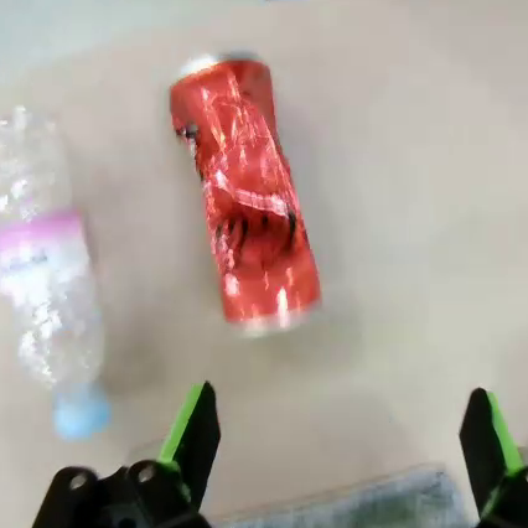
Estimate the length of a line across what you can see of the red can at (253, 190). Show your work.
Physical span: about 4.1 cm
Opposite edges: (204, 202), (291, 181)
Span in pixels = sqrt((291 - 204)^2 + (202 - 181)^2) = 89 px
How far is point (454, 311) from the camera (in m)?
0.269
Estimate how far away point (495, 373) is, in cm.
28.0
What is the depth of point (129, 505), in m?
0.092
